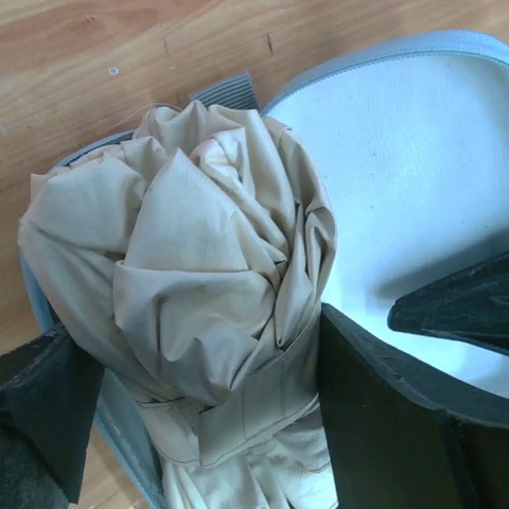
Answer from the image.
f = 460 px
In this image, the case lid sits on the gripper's right.
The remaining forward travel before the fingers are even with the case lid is 1.3 inches.
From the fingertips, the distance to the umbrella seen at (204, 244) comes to 1.9 inches.
